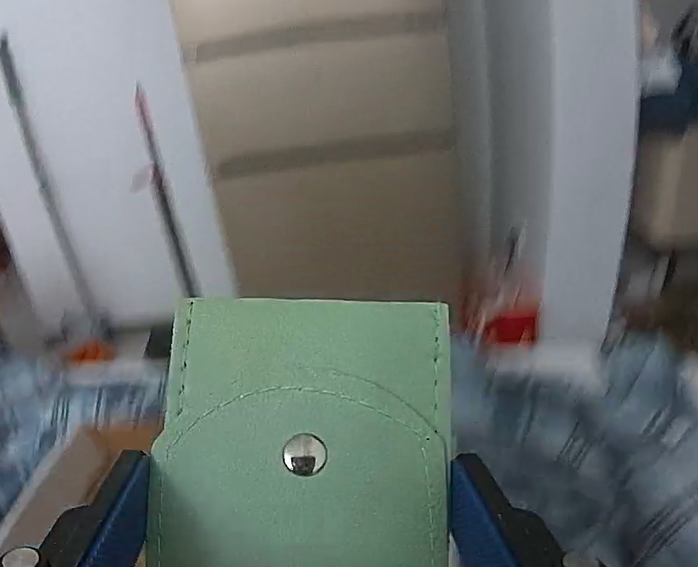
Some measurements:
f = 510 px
which is nearer, the spot at column 176, row 259 or the spot at column 20, row 301 The spot at column 176, row 259 is closest.
Depth reading at the spot at column 297, row 536 in millimeters? It's about 99 mm away.
What's the camera depth reading for the spot at column 264, row 295 in millimeters? 1179 mm from the camera.
How far back from the lens is the spot at column 410, row 186 in millimeters? Maybe 1066 mm.
Find the depth of the spot at column 619, row 505. (Unit: millimeters) 233 mm from the camera.
